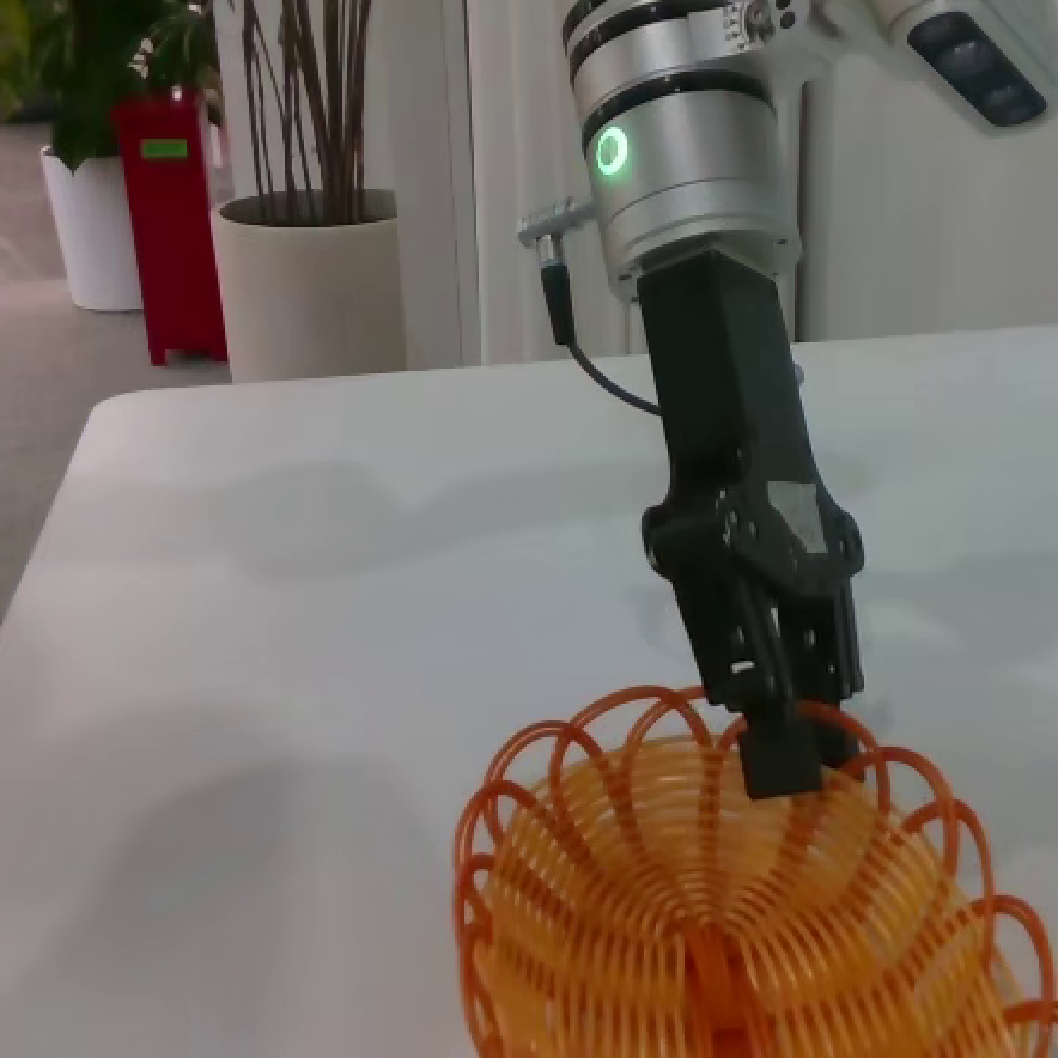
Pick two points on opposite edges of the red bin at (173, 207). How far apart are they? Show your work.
True size ≈ 55.4 cm
Edges: (157, 94), (180, 356)
Size in the image = √((180 − 157)² + (356 − 94)²) = 263 px
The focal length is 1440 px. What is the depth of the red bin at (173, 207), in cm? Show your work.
Distance from the camera = focal length × true size ÷ size in the image = 1440 × 55.4 ÷ 263 = 303.3 cm
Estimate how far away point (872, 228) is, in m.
1.377
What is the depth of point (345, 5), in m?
2.294
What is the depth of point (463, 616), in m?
0.540
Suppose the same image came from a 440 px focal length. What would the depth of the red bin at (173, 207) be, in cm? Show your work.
Distance from the camera = focal length × true size ÷ size in the image = 440 × 55.4 ÷ 263 = 92.7 cm
